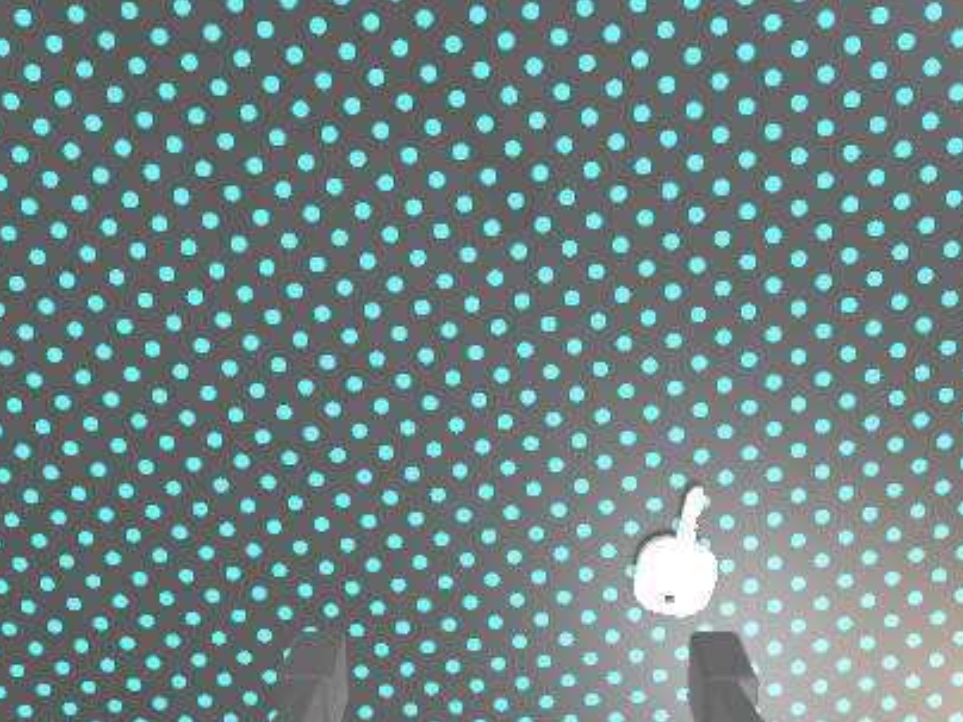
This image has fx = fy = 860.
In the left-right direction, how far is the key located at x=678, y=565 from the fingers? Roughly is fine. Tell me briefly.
Should be 56 millimetres to the right.
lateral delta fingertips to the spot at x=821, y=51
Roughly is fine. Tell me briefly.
Probably 94 millimetres to the right.
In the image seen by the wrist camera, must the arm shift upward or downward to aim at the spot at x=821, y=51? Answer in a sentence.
Nudge it up.
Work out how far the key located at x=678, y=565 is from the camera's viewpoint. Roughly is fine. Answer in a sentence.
That's 296 millimetres.
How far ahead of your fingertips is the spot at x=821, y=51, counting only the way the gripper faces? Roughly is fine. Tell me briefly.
The spot at x=821, y=51: 119 millimetres.
